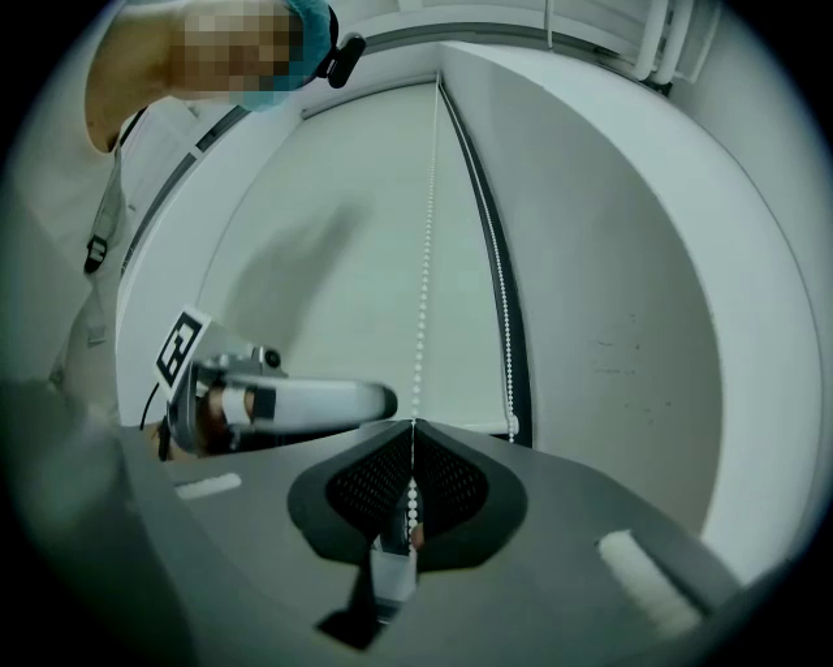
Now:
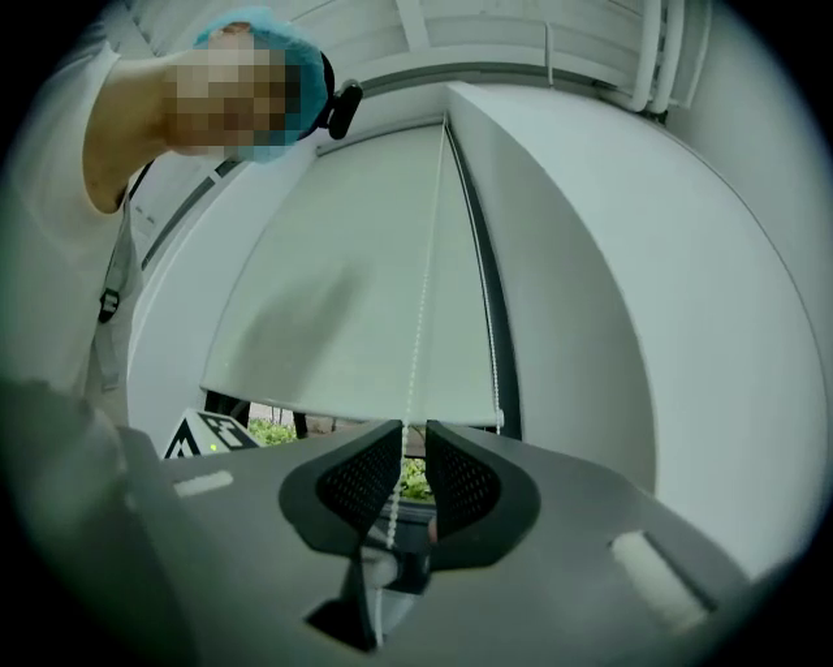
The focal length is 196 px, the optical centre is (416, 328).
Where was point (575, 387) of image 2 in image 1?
[593, 302]
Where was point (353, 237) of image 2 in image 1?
[344, 189]
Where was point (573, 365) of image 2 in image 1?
[588, 279]
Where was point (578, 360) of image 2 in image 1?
[594, 271]
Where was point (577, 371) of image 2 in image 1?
[594, 284]
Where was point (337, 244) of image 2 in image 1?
[327, 197]
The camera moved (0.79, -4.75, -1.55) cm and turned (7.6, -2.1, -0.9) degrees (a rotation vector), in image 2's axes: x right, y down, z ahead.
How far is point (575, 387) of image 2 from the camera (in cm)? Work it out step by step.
In image 1: (593, 302)
Lens distortion: too large to triangulate
Estimated depth ≈ 12.4 cm
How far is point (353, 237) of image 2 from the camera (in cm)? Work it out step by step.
In image 1: (344, 189)
Lens distortion: too large to triangulate
Estimated depth ≈ 45.4 cm
